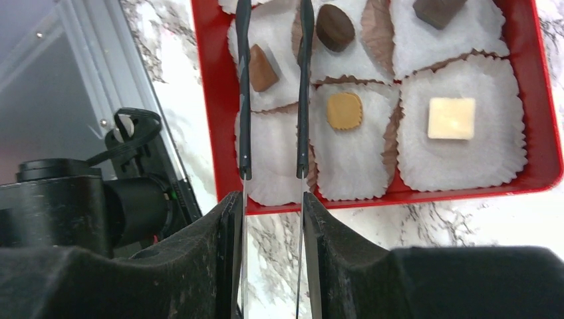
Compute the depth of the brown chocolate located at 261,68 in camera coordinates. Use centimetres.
The camera is 23.7 cm from the brown chocolate located at 261,68.
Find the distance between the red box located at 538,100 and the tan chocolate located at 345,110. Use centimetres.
That's roughly 10.9 cm.
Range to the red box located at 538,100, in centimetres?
Its depth is about 15.0 cm.
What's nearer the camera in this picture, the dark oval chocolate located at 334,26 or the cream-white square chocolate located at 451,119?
the cream-white square chocolate
